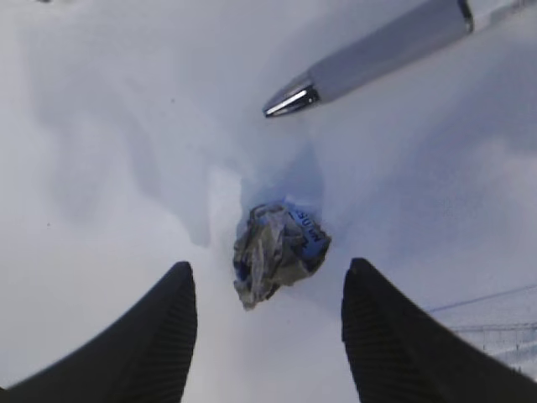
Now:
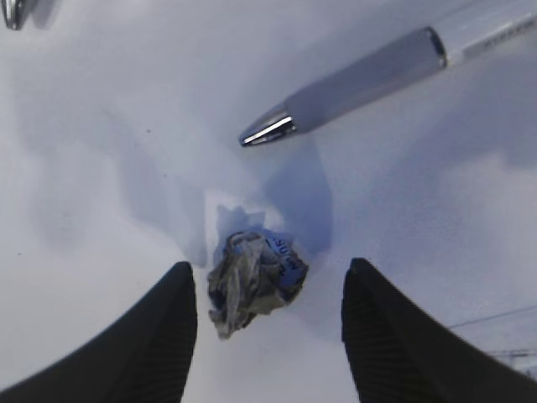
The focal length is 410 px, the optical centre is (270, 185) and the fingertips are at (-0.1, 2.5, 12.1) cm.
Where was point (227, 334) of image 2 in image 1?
[252, 304]
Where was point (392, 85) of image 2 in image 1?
[417, 51]
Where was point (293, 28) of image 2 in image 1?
out of view
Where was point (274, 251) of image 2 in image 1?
[297, 223]
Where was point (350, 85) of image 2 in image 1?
[374, 52]
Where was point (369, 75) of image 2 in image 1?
[394, 42]
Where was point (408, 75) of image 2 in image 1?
[433, 42]
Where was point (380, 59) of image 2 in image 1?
[406, 25]
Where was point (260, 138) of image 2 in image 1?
[282, 109]
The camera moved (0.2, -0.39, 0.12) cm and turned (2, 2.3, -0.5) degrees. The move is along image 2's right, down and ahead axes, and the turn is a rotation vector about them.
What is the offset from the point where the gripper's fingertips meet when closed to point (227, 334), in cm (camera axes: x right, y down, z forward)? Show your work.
In image 1: (252, 304)
Lens distortion: small
Corrected for the turn = (252, 304) rotated by (-2, -2.3, 0.5) degrees = (234, 320)
Parallax in y = 320 − 334 = -14 px
Pixels from centre = 320 − 185 = 135 px
Depth = (focal length × move down − pixels from centre × move ahead) ÷ parallax = (410 × (-0.39) − 135 × 0.12) ÷ (-14) = (-159.9 − 16.2) ÷ (-14) = -176.1 ÷ (-14) = 12.6 cm
Right of the camera = (x − centre x) × depth ÷ focal length = (227 − 270) × 12.6 ÷ 410 = -1.3 cm
Down from the camera = (y − centre y) × depth ÷ focal length = (334 − 185) × 12.6 ÷ 410 = 4.6 cm
Offset = (right, down, depth) − fingertips = (-1.3, 4.6, 12.6) − (-0.1, 2.5, 12.1) = (-1.2, 2.1, 0.5) cm
Between the fingers? no
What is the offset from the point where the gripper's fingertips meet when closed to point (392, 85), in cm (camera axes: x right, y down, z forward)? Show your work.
In image 1: (417, 51)
Lens distortion: small
Corrected for the turn = (417, 51) rotated by (-2, -2.3, 0.5) degrees = (398, 70)
Parallax in y = 70 − 85 = -15 px
Pixels from centre = 70 − 185 = -115 px
Depth = (focal length × move down − pixels from centre × move ahead) ÷ parallax = (410 × (-0.39) − (-115) × 0.12) ÷ (-15) = (-159.9 − (-13.8)) ÷ (-15) = -146.1 ÷ (-15) = 9.7 cm
Right of the camera = (x − centre x) × depth ÷ focal length = (392 − 270) × 9.7 ÷ 410 = 2.9 cm
Down from the camera = (y − centre y) × depth ÷ focal length = (85 − 185) × 9.7 ÷ 410 = -2.4 cm
Offset = (right, down, depth) − fingertips = (2.9, -2.4, 9.7) − (-0.1, 2.5, 12.1) = (3.0, -4.9, -2.4) cm
Between the fingers? no
